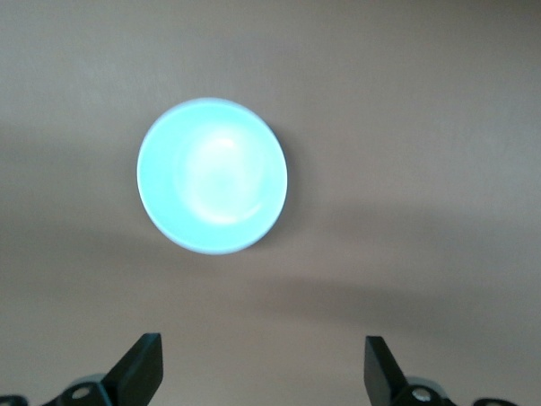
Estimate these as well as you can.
Give the lateral move that would center the gripper on the blue bowl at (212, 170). (in cm)

5.5 cm left

In the hand cam, gripper up or down to aim squarely at the blue bowl?

up

Looking at this photo, what's the depth of the blue bowl in cm?

approx. 30.0 cm

